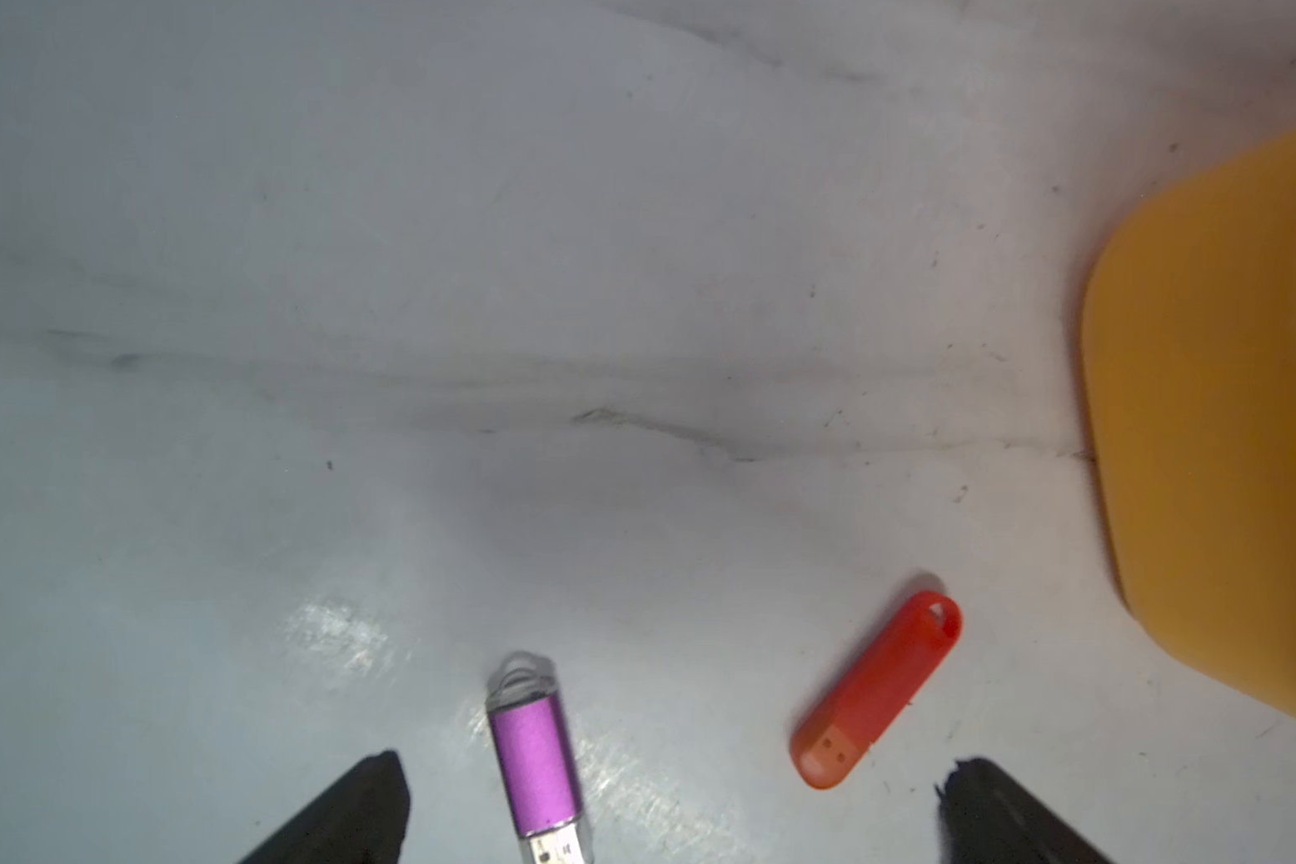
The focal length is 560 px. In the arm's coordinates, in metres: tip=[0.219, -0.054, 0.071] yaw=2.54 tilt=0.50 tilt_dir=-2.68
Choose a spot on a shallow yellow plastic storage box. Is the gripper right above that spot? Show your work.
Shallow yellow plastic storage box: pixel (1292, 297)
Spot straight below the gripper: (633, 666)
Gap right in the image ≈ 0.118 m
Gap up in the image ≈ 0.081 m
Image right, in the arm's axes = (cos(yaw), sin(yaw)) = (cos(2.54), sin(2.54)) = (-0.824, 0.566)
Image up, in the arm's axes = (-sin(yaw), cos(yaw)) = (-0.566, -0.824)
Move = gap right × image right + gap up × image up = 0.118 × (-0.824, 0.566) + 0.081 × (-0.566, -0.824) = (-0.143, 0.000) m
New position = tip + move = (0.219, -0.054) + (-0.143, 0.000) = (0.076, -0.054) m
Length of the move = √((-0.143)² + 0.000²) = 0.143 m
Lined up (within 0.02 m)? 0.143 ≥ 0.02, so no
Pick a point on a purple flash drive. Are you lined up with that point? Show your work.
Purple flash drive: pixel (525, 706)
Spot straight below the gripper: (633, 666)
Gap right in the image ≈ -0.028 m
Gap up in the image ≈ -0.006 m
Image right, in the arm's axes = (cos(yaw), sin(yaw)) = (cos(2.54), sin(2.54)) = (-0.824, 0.566)
Image up, in the arm's axes = (-sin(yaw), cos(yaw)) = (-0.566, -0.824)
Move = gap right × image right + gap up × image up = -0.028 × (-0.824, 0.566) + (-0.006) × (-0.566, -0.824) = (0.026, -0.011) m
New position = tip + move = (0.219, -0.054) + (0.026, -0.011) = (0.245, -0.065) m
Length of the move = √(0.026² + (-0.011)²) = 0.028 m
Lined up (within 0.02 m)? 0.028 ≥ 0.02, so no
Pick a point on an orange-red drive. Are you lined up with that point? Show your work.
Orange-red drive: pixel (875, 689)
Spot straight below the gripper: (633, 666)
Gap right in the image ≈ 0.067 m
Gap up in the image ≈ -0.010 m
Image right, in the arm's axes = (cos(yaw), sin(yaw)) = (cos(2.54), sin(2.54)) = (-0.824, 0.566)
Image up, in the arm's axes = (-sin(yaw), cos(yaw)) = (-0.566, -0.824)
Move = gap right × image right + gap up × image up = 0.067 × (-0.824, 0.566) + (-0.010) × (-0.566, -0.824) = (-0.050, 0.046) m
New position = tip + move = (0.219, -0.054) + (-0.050, 0.046) = (0.169, -0.008) m
Length of the move = √((-0.050)² + 0.046²) = 0.068 m
Lined up (within 0.02 m)? 0.068 ≥ 0.02, so no
